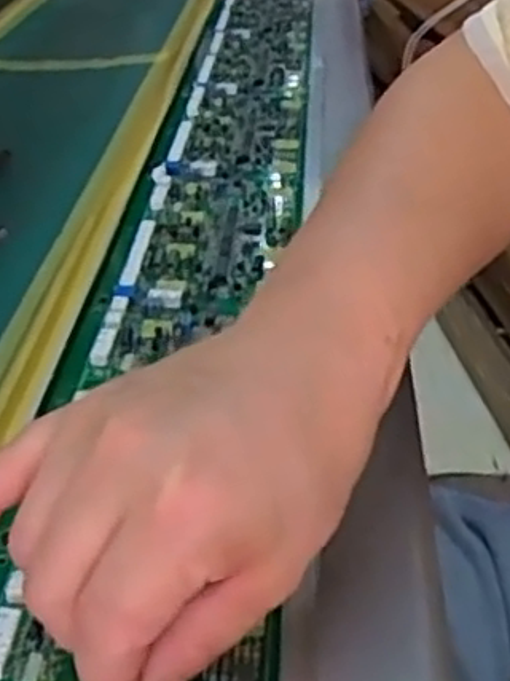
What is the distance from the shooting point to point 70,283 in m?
0.44

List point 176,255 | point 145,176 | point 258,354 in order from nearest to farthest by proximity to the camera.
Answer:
1. point 258,354
2. point 176,255
3. point 145,176

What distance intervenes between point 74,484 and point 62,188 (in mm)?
321

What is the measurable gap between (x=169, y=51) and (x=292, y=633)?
1.797 ft

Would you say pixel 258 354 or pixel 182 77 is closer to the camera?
pixel 258 354

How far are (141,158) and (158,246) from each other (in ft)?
0.37

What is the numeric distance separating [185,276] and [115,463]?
237mm

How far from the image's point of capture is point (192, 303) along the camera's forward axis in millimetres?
447

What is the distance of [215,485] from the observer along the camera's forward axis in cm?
23.2

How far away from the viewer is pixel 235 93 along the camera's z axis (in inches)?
27.47

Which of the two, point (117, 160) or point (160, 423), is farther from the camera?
point (117, 160)

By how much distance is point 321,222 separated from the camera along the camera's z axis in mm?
323

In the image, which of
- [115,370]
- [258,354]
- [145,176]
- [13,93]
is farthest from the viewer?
[13,93]

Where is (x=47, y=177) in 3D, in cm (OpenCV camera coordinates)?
(-12.4, -9.7, 55.1)

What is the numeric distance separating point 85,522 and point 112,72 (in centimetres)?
53.5

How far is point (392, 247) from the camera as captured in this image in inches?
11.97

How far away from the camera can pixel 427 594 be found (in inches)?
11.52

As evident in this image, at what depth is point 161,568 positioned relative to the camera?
0.763 ft

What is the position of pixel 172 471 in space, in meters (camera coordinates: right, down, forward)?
(-0.020, 0.031, 0.232)

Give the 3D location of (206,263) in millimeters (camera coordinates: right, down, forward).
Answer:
(-25, -40, 480)

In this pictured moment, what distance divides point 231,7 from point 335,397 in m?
0.73

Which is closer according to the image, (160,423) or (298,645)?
(160,423)

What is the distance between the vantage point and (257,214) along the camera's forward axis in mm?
527
